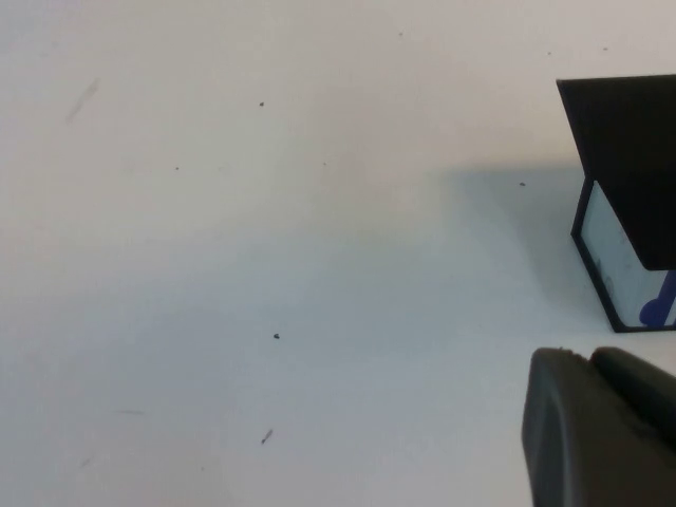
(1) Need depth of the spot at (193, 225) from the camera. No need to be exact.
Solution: 40 centimeters.
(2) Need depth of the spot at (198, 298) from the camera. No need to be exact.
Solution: 35 centimeters.
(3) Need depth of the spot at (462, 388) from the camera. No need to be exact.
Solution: 29 centimeters.
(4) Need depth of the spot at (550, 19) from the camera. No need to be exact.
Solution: 56 centimeters.
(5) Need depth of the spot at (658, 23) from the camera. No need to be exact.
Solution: 53 centimeters.
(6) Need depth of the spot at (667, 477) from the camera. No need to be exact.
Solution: 7 centimeters.
